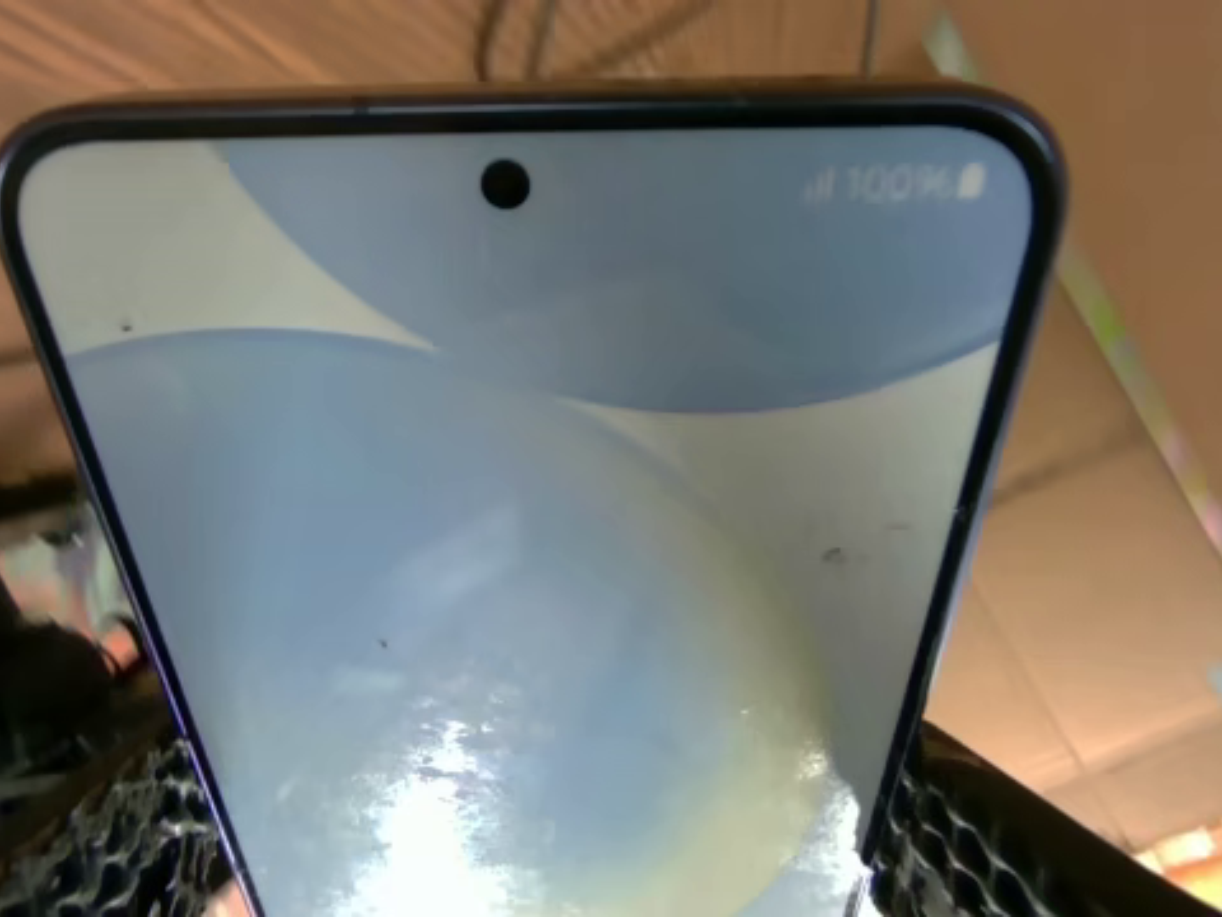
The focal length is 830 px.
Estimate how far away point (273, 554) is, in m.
0.073
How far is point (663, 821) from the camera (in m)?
0.089
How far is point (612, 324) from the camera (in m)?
0.063
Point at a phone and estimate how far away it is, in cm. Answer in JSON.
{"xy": [535, 360], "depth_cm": 6.4}
